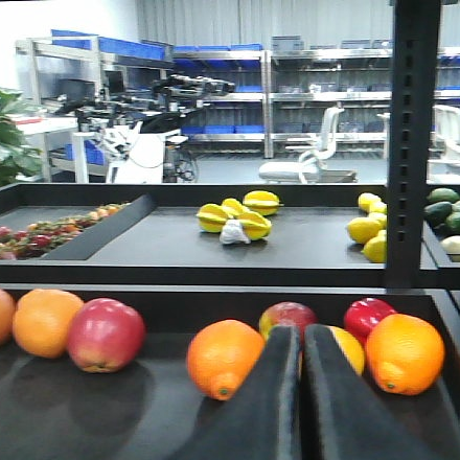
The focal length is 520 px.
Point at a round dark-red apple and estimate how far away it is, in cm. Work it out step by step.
Position in the image: (108, 329)
Edges: (72, 321), (136, 353)
Size in the image = sqrt((136 - 72)^2 + (353 - 321)^2) = 72 px
True size: about 9.1 cm
Distance = focal length * true size / size in the image = 520 * 9.1 / 72 = 65.7 cm
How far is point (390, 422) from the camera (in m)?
0.079
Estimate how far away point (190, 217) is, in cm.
145.7
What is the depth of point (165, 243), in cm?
123.5
